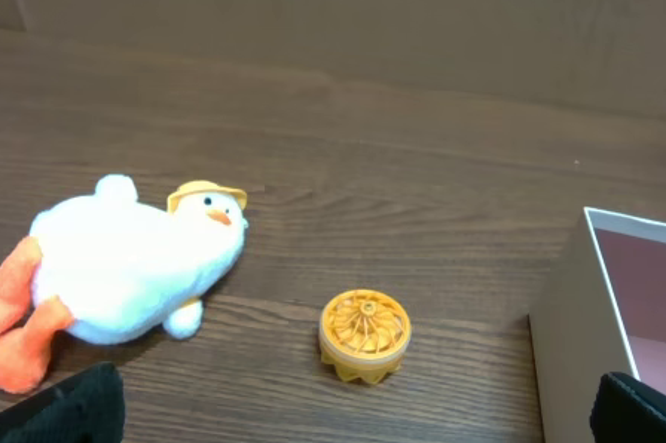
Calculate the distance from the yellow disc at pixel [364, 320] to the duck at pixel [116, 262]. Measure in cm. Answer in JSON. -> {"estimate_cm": 13.3}
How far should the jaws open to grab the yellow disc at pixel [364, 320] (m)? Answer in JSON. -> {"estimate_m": 0.050}
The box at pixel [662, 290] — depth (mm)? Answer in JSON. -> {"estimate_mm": 291}
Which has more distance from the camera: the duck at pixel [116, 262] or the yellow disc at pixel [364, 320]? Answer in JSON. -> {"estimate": "yellow disc"}
